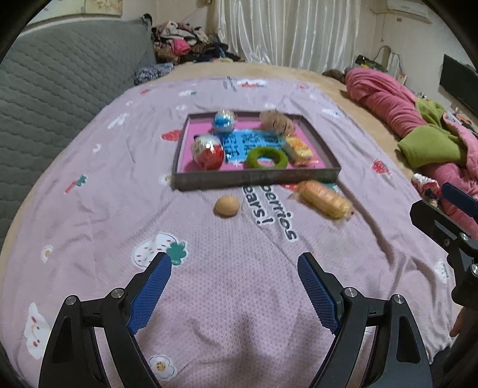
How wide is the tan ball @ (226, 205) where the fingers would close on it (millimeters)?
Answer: 38
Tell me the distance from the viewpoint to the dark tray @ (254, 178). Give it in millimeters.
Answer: 303
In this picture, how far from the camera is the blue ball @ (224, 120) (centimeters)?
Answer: 37.3
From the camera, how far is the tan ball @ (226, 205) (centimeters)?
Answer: 25.9
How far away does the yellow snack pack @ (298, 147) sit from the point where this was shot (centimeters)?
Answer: 33.7
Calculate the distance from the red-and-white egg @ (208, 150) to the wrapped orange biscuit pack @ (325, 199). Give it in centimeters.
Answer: 19.3
